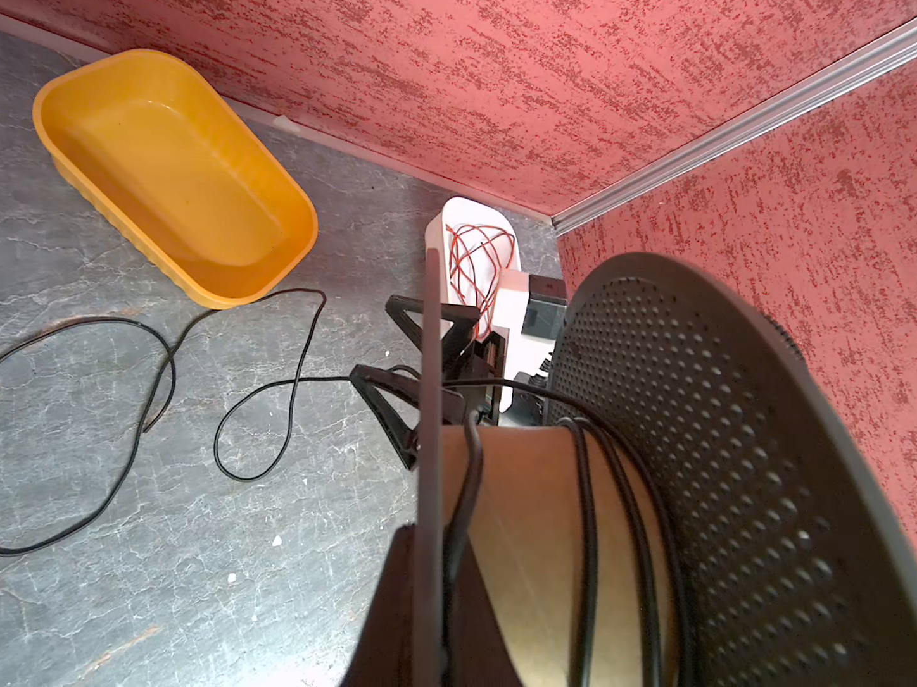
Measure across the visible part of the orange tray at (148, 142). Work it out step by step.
True size ≈ 17.2 cm
Opposite edges: (117, 228), (233, 112)
Apparent size = √((233 - 117)² + (228 - 112)²) = 164 px
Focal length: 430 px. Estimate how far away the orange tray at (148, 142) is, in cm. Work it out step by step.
Distance from the camera = focal length · true size / apparent size = 430 · 17.2 / 164 = 45.1 cm
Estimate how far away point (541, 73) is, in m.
0.565
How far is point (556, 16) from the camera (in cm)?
48.4
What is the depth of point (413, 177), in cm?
70.6
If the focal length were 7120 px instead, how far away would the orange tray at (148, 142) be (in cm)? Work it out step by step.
Distance from the camera = focal length · true size / apparent size = 7120 · 17.2 / 164 = 746.7 cm
